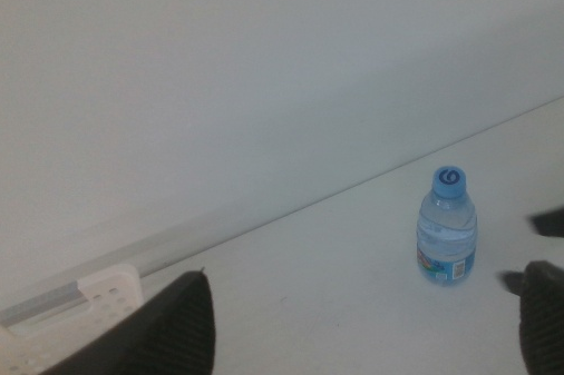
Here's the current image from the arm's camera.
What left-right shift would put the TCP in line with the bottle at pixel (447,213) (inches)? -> right 3.6 in
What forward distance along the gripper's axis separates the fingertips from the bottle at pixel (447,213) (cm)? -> 35.0 cm
